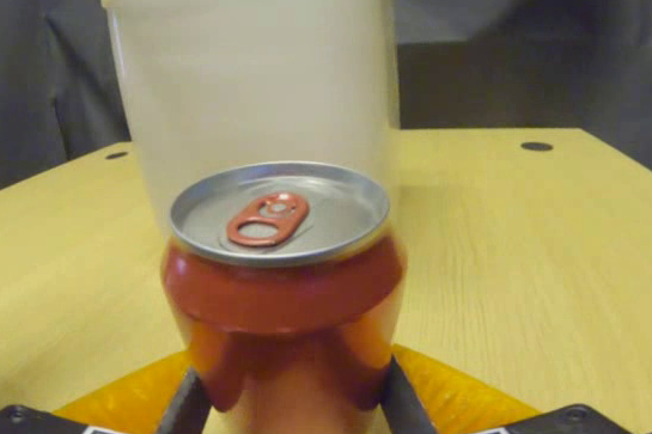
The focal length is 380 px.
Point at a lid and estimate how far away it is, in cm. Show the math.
Location: (292, 213)
Edge pixels: (170, 214), (387, 214)
Size in pixels = 387 - 170 = 217 px
Physical size ≈ 5.3 cm
Distance = focal length × physical size / size in pixels = 380 × 5.3 / 217 = 9.3 cm
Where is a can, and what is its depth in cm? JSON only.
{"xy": [281, 261], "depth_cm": 7.5}
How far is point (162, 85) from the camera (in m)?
0.225
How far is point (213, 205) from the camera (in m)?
0.097
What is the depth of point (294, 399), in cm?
8.7
